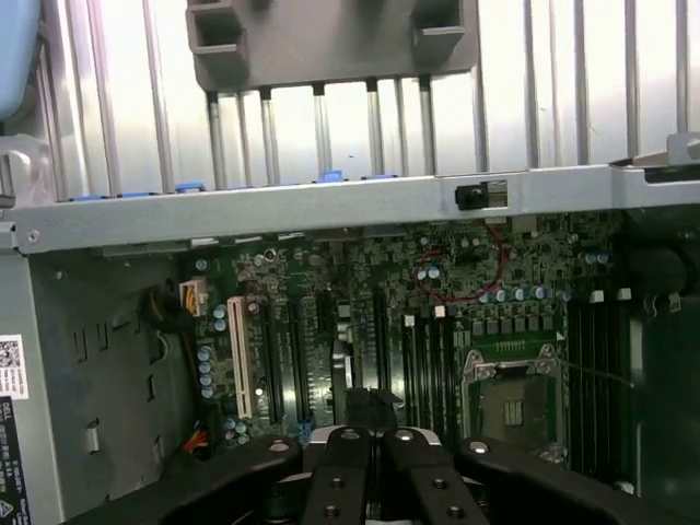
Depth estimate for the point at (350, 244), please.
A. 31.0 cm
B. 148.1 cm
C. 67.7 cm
A. 31.0 cm
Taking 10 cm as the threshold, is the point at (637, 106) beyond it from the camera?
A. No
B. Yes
B. Yes
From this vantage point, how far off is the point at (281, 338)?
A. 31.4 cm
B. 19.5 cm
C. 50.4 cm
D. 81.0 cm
A. 31.4 cm
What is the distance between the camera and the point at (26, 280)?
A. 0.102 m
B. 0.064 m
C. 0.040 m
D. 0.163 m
D. 0.163 m
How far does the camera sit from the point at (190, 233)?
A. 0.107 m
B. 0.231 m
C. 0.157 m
C. 0.157 m
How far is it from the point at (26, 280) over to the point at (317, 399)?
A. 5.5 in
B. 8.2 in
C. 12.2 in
B. 8.2 in
